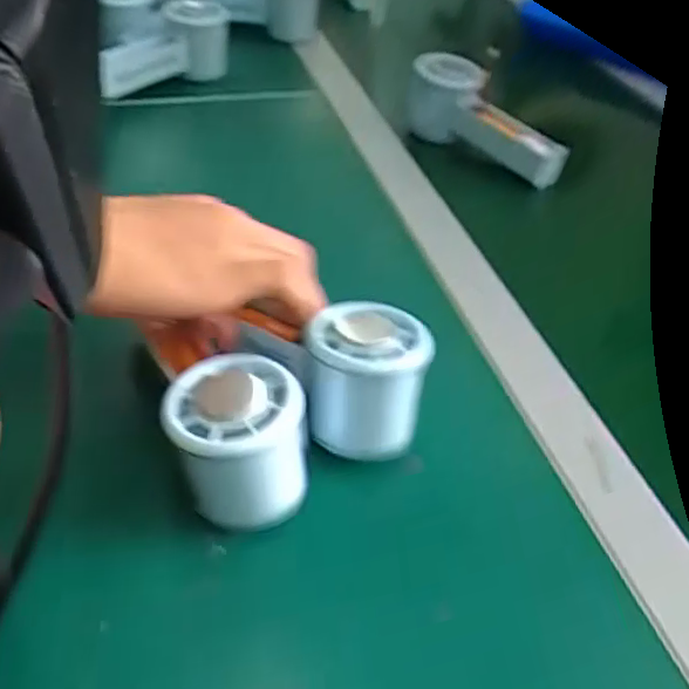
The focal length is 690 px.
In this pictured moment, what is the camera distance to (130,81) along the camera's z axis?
2.005 feet

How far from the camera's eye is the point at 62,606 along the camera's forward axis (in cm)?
27.1

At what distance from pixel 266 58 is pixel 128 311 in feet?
1.389

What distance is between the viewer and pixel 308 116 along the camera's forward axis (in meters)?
0.625

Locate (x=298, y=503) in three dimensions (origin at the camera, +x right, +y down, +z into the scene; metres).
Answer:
(-0.021, 0.071, 0.311)

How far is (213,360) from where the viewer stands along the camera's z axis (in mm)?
308

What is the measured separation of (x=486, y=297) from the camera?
0.697 m

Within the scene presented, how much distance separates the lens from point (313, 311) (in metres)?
0.333

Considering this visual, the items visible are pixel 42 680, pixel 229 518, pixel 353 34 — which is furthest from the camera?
pixel 353 34

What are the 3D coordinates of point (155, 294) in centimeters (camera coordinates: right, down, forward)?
(-8.1, -2.1, 29.5)

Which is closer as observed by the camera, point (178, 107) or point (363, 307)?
point (363, 307)

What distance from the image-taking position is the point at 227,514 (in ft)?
0.997

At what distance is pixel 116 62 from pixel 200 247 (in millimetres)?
370

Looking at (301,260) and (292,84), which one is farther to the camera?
(292,84)

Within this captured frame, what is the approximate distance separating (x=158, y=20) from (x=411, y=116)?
0.805 ft

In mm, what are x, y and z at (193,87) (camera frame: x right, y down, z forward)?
(-138, -237, 636)

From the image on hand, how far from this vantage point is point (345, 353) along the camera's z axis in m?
0.309

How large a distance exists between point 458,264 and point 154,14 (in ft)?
1.201

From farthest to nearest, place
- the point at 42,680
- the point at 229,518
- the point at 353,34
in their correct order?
the point at 353,34 → the point at 229,518 → the point at 42,680

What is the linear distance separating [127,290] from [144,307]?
12 mm

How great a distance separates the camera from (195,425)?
0.921 ft

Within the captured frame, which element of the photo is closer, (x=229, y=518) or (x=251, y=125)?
(x=229, y=518)

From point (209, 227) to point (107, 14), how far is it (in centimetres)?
42.3
